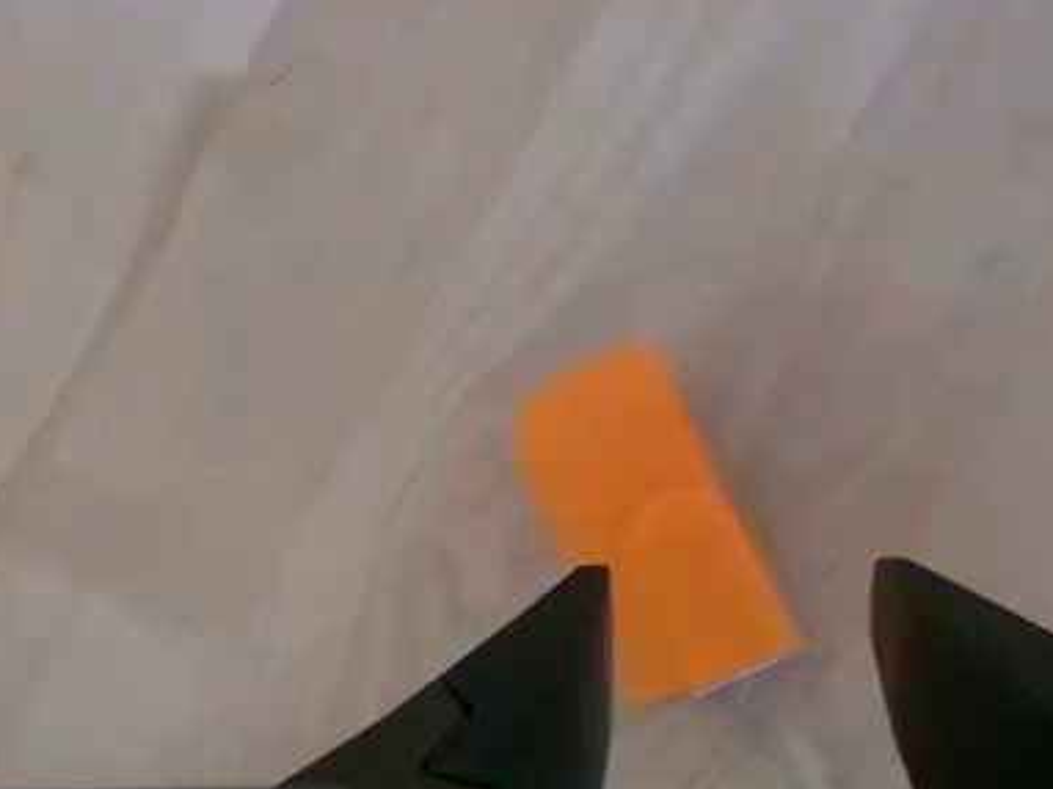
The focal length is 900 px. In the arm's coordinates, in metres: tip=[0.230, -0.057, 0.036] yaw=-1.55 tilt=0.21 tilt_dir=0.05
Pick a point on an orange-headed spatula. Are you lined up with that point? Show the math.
Orange-headed spatula: at (643, 528)
Spot straight below the gripper: (716, 519)
Gap right in the image ≈ -0.012 m
Gap up in the image ≈ -0.001 m
Image right, in the arm's axes = (cos(yaw), sin(yaw)) = (cos(-1.55), sin(-1.55)) = (0.021, -1.000)
Image up, in the arm's axes = (-sin(yaw), cos(yaw)) = (1.000, 0.021)
Move = gap right × image right + gap up × image up = -0.012 × (0.021, -1.000) + (-0.001) × (1.000, 0.021) = (-0.001, 0.012) m
Target = tip + move = (0.230, -0.057) + (-0.001, 0.012) = (0.229, -0.045) m
Length of the move = √((-0.001)² + 0.012²) = 0.012 m
Lined up (within 0.02 m)? 0.012 < 0.02, so yes
